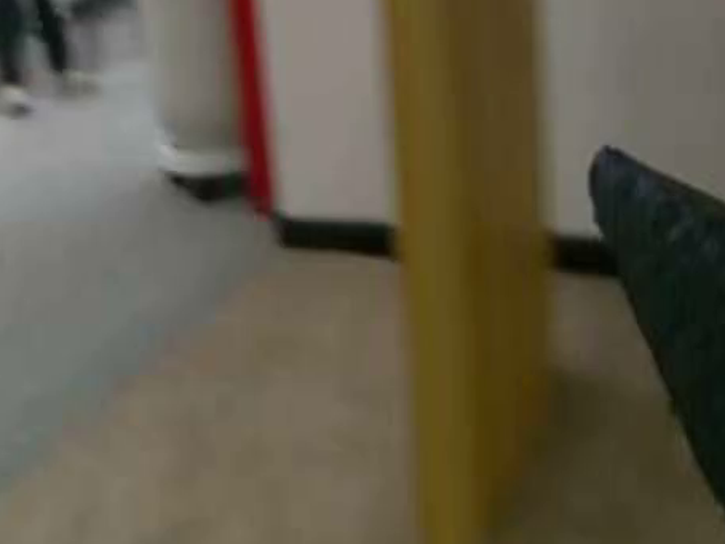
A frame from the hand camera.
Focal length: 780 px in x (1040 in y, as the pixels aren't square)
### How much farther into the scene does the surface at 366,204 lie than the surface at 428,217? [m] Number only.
0.69

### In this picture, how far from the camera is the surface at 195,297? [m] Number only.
1.29

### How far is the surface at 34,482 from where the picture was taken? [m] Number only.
0.92

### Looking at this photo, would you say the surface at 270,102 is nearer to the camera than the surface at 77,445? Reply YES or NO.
NO

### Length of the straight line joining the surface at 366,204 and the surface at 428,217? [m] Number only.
0.69

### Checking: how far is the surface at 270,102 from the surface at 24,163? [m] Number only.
1.14

